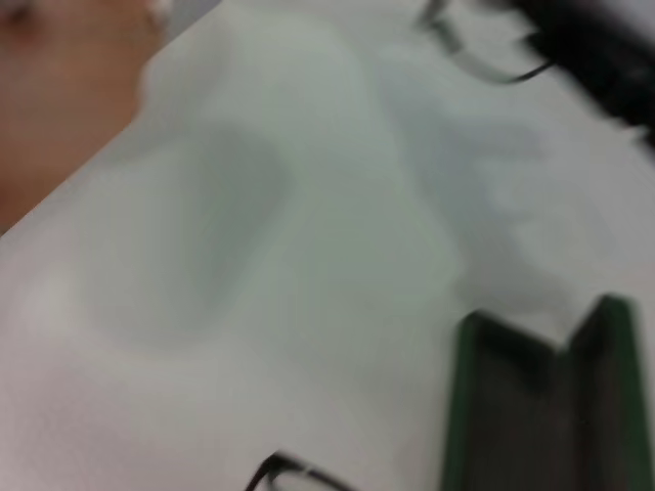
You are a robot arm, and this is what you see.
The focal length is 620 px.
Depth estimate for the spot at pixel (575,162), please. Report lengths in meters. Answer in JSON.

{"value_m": 0.530}

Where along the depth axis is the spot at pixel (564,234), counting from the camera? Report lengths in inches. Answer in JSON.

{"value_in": 18.6}

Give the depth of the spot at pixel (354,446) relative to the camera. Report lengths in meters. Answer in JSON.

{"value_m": 0.319}

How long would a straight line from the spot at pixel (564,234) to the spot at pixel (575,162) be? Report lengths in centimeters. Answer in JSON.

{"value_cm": 9.1}

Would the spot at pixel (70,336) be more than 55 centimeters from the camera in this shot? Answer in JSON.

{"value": false}

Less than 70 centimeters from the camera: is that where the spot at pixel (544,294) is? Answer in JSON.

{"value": true}

